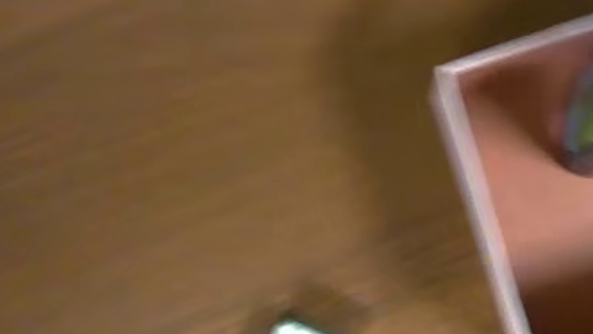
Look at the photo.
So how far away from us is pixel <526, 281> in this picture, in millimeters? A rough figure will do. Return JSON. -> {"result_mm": 378}
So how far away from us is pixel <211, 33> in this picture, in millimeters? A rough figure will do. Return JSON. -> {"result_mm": 433}
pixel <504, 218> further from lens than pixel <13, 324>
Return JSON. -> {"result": false}
